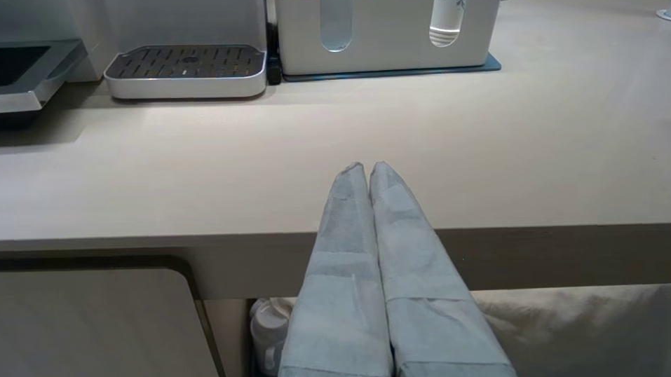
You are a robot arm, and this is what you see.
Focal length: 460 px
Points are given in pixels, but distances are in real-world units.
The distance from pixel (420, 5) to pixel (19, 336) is 58.3 cm.
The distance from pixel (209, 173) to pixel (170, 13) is 25.8 cm.
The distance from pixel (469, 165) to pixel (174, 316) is 33.2 cm.
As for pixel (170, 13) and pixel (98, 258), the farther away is pixel (170, 13).
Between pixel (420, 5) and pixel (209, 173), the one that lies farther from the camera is pixel (420, 5).
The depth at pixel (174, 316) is 44.6 cm.
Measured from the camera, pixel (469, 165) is 46.3 cm away.
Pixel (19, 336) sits 45.9 cm from the camera.
